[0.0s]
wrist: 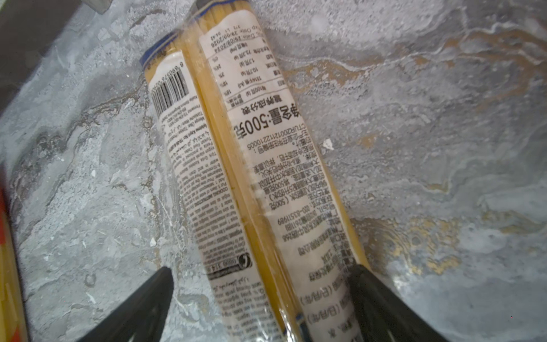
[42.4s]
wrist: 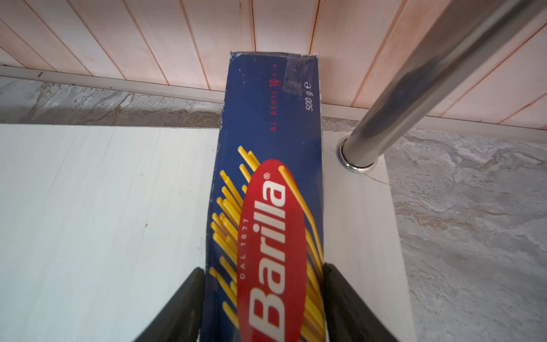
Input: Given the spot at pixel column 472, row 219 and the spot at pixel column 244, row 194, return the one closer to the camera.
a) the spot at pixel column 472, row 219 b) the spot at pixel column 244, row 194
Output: b)
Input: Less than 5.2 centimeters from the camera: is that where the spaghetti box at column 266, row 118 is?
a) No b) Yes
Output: a)
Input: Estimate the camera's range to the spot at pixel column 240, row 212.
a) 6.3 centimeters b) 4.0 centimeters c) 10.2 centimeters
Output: c)
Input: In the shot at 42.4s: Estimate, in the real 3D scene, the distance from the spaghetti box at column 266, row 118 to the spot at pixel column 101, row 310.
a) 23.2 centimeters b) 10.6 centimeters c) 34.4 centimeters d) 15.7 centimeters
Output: d)
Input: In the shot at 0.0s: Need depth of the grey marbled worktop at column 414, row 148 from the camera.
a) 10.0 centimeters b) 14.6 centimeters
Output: a)
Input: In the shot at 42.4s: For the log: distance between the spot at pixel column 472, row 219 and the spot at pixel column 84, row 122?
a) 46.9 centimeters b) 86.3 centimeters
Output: a)
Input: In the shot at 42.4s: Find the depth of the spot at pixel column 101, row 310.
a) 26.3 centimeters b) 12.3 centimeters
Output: b)
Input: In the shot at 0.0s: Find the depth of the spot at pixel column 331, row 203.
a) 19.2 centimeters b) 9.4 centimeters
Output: b)
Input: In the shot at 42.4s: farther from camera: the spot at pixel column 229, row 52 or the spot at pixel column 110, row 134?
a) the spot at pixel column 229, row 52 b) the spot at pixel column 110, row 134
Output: a)
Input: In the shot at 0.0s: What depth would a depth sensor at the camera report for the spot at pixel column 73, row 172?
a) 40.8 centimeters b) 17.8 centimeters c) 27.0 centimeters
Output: b)
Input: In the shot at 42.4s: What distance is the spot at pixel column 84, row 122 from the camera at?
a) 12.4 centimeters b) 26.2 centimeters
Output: b)
